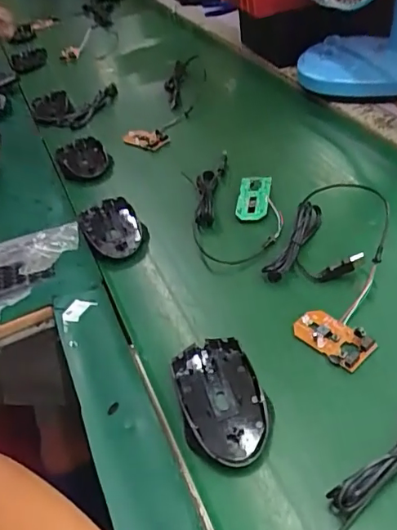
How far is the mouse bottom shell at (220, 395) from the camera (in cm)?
39.3
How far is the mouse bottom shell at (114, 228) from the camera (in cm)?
58.4
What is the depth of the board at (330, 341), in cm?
43.1
